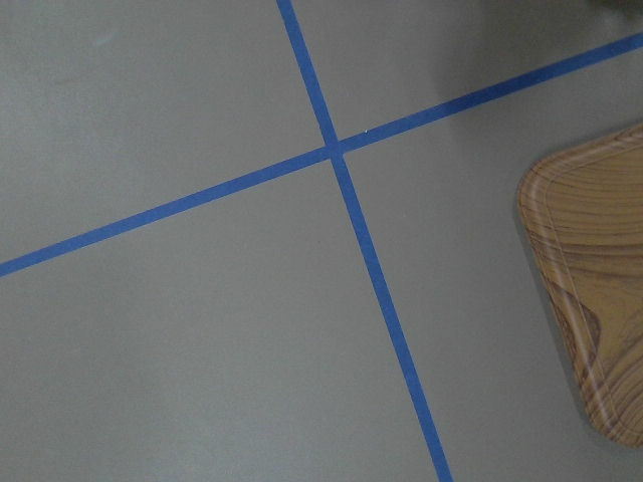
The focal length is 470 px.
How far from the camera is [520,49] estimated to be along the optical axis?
0.33 m

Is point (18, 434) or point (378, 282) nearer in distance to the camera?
point (378, 282)

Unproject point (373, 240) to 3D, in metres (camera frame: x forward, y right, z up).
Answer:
(0.346, 0.038, 0.002)

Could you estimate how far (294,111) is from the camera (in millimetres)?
346

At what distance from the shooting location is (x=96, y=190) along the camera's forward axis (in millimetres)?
362

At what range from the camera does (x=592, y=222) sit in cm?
31.6

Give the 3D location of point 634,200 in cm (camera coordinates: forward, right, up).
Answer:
(31.3, 21.1, 2.9)

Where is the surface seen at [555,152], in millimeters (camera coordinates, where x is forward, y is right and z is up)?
(330, 165, 64)

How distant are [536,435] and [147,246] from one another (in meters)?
0.32

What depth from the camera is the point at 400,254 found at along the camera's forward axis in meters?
0.34

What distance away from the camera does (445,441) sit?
0.35m

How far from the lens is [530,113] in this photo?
1.085 ft

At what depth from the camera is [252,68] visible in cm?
34.7

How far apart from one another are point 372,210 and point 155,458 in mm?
259

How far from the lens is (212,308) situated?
1.176 ft

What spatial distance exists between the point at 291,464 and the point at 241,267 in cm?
15.6

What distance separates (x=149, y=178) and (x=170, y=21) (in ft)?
0.39

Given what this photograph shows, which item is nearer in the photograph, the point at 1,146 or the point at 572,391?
the point at 572,391

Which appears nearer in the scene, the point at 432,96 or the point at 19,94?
the point at 432,96

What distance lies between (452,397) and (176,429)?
0.21 metres

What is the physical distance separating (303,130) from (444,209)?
11.9 cm
